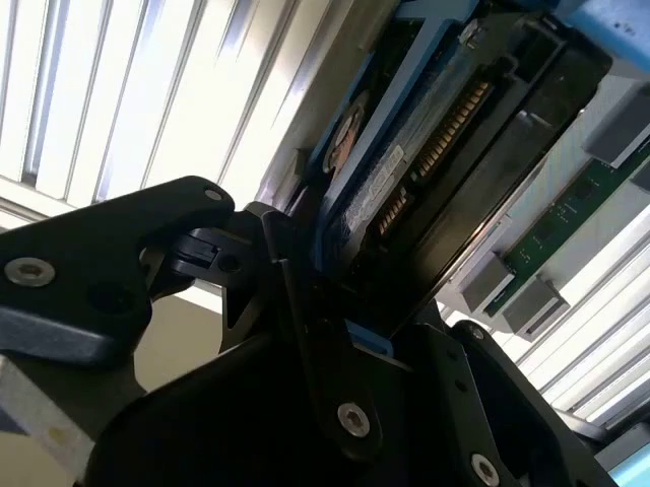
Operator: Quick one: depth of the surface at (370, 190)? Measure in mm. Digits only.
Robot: 117
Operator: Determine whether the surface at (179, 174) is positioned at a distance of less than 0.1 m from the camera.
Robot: No
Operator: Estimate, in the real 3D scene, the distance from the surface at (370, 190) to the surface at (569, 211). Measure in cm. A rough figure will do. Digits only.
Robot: 16
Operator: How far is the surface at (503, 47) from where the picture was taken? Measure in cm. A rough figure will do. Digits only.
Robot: 9
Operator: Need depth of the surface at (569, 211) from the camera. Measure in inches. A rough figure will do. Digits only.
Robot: 9
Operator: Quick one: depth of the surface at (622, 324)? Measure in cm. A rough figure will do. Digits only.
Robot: 29
